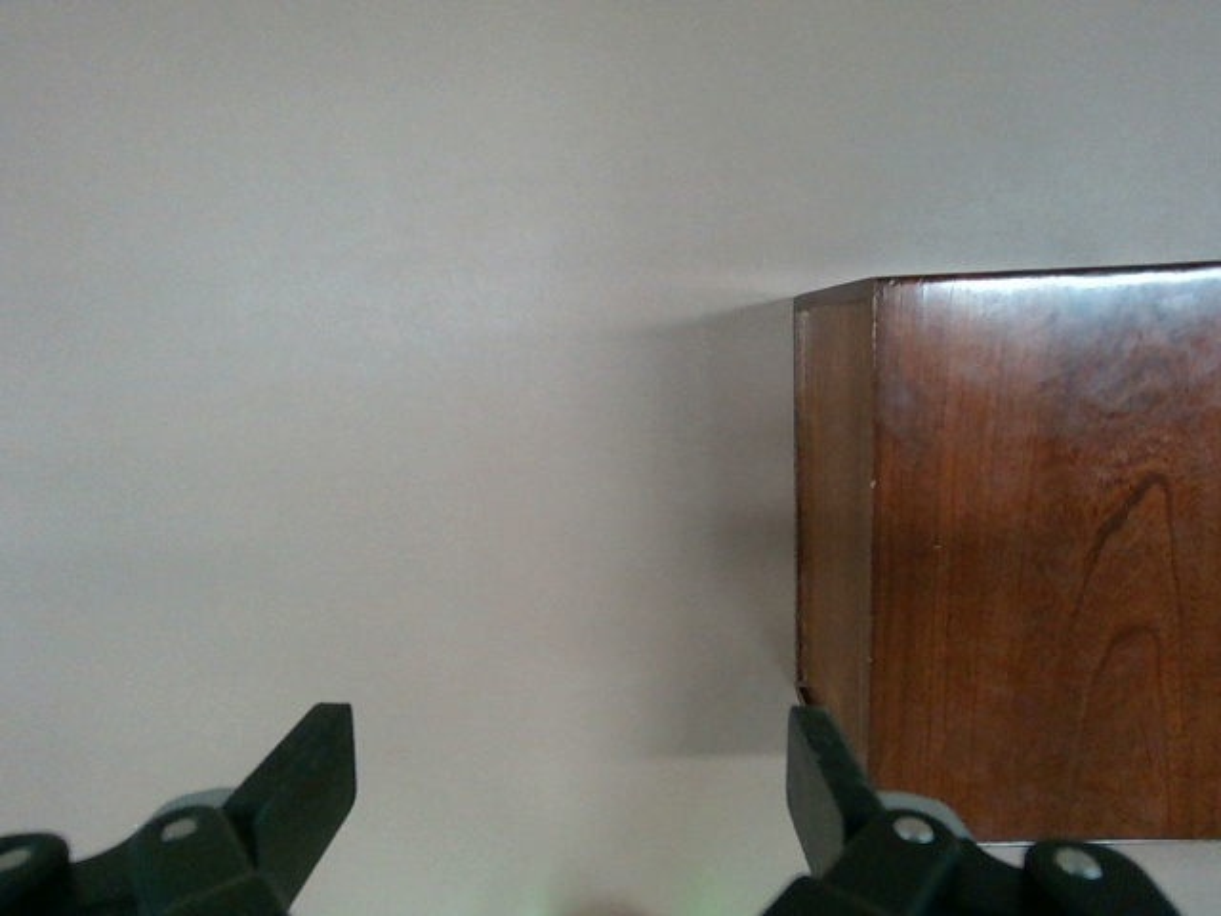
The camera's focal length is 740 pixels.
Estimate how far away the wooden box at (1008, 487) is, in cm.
44.6
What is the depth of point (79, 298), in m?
0.629
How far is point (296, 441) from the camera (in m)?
0.644
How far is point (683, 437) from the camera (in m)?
0.631
